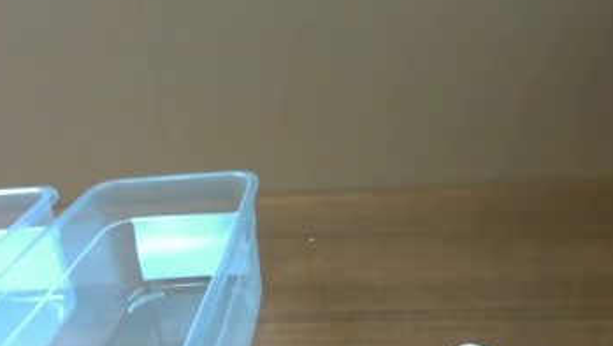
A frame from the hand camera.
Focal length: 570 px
Question: How much larger is the depth of the point at (383,278) than that of the point at (378,334)?
Answer: From the camera, the point at (383,278) is more distant than the point at (378,334) by 2.6 in.

Question: How much larger is the depth of the point at (522,43) than that of the point at (457,338)?
Answer: From the camera, the point at (522,43) is more distant than the point at (457,338) by 6.8 in.

Question: How much larger is the depth of the point at (234,120) than that of the point at (385,308)?
Answer: From the camera, the point at (234,120) is more distant than the point at (385,308) by 7.8 in.

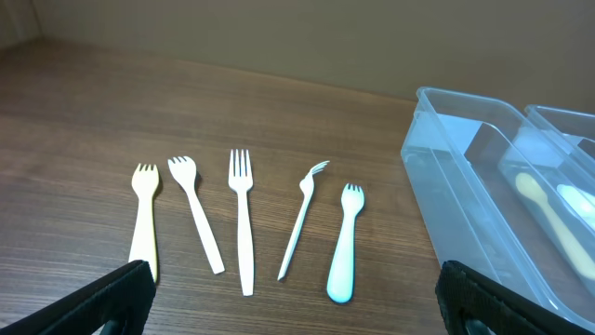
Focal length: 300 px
Question: How much larger is the depth of the point at (440,249) than that of the point at (117,299)?
Answer: From the camera, the point at (440,249) is more distant than the point at (117,299) by 8.9 in.

Question: How much larger is the depth of the point at (85,141) than that of the point at (79,203)?
Answer: From the camera, the point at (85,141) is more distant than the point at (79,203) by 2.8 in.

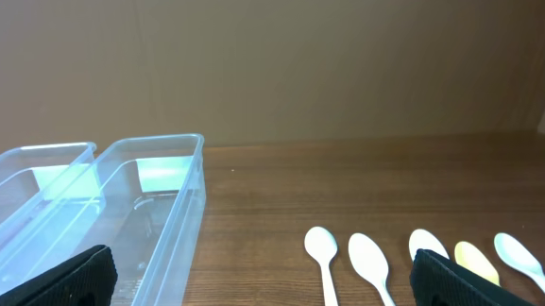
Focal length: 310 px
Question: How much larger is the depth of the point at (325,16) than that of the point at (221,280)?
Answer: From the camera, the point at (325,16) is more distant than the point at (221,280) by 8.2 in.

Question: How much larger is the depth of the point at (402,49) than that of the point at (380,186)?
Answer: From the camera, the point at (402,49) is more distant than the point at (380,186) by 3.6 in.

